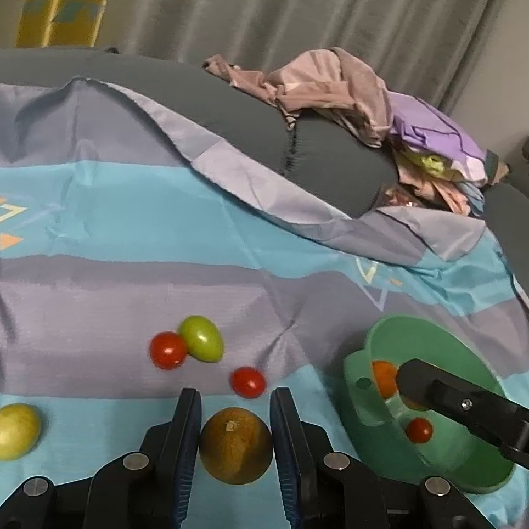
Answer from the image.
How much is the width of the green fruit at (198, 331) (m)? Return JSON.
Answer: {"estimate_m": 0.030}
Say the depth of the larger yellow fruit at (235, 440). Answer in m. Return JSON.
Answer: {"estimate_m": 0.107}
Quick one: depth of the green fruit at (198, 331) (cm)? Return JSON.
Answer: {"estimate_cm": 28.6}
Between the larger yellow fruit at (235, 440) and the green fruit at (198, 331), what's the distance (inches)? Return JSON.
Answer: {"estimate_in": 7.2}
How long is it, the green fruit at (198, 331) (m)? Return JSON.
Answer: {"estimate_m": 0.045}
